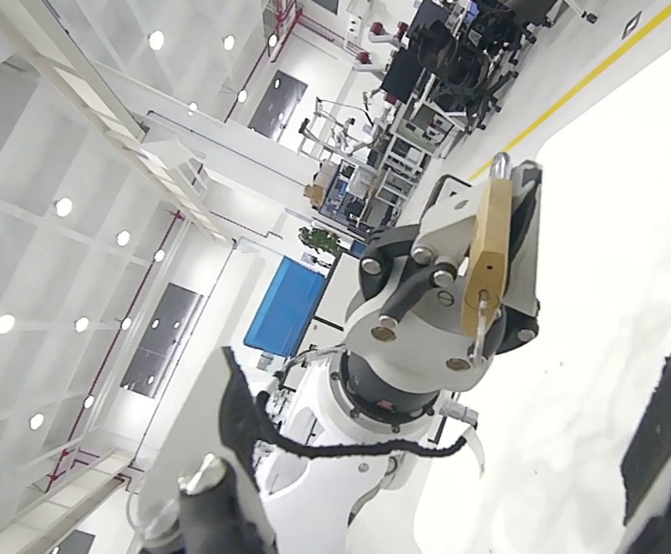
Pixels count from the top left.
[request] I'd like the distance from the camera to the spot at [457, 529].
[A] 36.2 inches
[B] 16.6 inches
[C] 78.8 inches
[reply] B
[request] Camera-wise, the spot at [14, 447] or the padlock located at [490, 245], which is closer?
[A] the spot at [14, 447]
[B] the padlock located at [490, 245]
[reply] B
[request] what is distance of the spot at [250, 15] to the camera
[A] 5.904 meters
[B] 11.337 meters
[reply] A
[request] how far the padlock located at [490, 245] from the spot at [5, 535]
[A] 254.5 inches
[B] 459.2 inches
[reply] A
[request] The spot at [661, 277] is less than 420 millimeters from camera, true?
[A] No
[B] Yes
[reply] B
